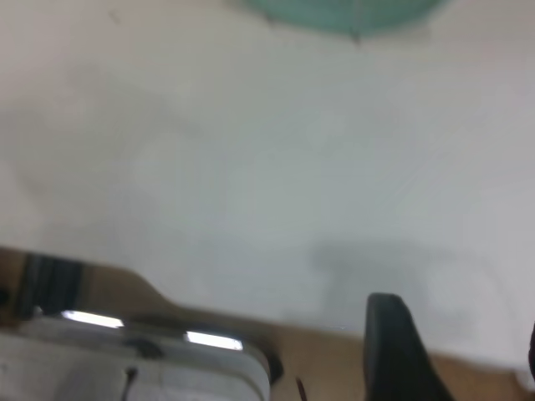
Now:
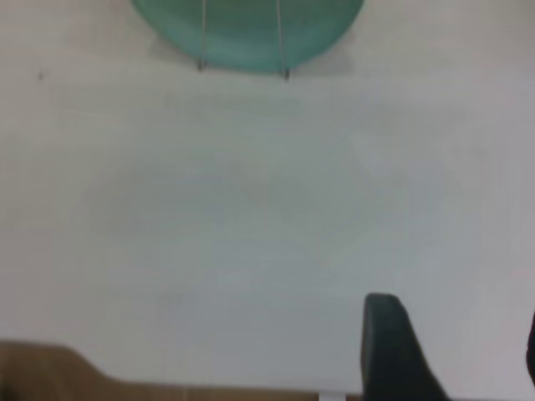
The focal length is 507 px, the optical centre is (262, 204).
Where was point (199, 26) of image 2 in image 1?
out of view
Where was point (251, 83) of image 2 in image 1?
[320, 44]
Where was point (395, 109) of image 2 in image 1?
[466, 88]
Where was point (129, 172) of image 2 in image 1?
[195, 131]
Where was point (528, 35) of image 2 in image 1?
out of view
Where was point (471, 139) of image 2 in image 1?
out of view
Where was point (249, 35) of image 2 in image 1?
out of view
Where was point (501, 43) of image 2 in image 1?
out of view
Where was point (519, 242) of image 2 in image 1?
out of view
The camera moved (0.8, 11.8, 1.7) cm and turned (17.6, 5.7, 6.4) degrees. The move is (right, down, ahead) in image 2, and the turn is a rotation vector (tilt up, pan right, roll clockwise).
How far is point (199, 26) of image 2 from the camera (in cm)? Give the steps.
In image 1: out of view, so can't triangulate
Estimated depth ~ 49.7 cm
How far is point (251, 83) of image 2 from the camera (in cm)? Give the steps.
In image 1: (320, 44)
Lens distortion: small
With the camera's turn undone = (320, 44) rotated by (-17.6, -5.7, -6.4) degrees = (259, 203)
Shift in y = 203 - 83 = 120 px
Pixels from centre = 203 - 204 = -1 px
Depth = (focal length * move down - pixels from centre * move ahead) / shift = (507 * 11.8 - (-1) * 1.7) / 120 = (5982.6 - (-1.7)) / 120 = 5984.3 / 120 = 49.9 cm
